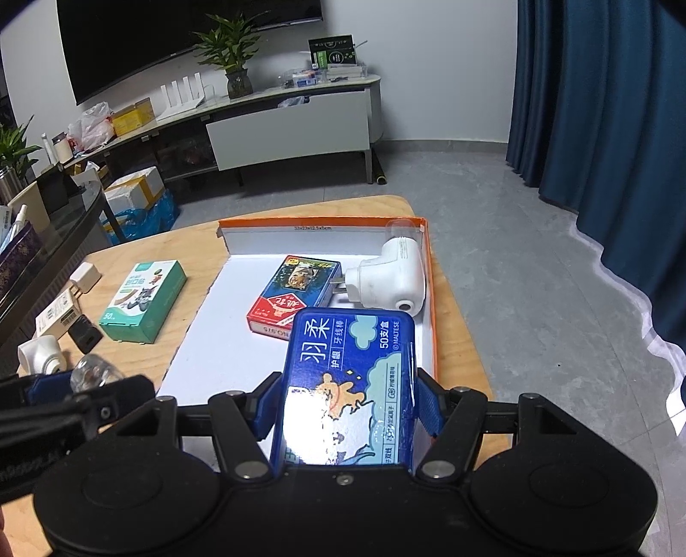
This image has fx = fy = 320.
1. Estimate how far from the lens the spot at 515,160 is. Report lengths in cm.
129.0cm
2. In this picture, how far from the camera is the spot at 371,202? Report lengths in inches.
16.9in
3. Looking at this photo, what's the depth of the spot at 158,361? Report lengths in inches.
10.5in
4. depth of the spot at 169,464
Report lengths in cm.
5.2cm
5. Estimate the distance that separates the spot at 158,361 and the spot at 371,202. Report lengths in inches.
13.1in
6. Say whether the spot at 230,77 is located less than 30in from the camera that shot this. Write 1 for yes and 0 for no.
0
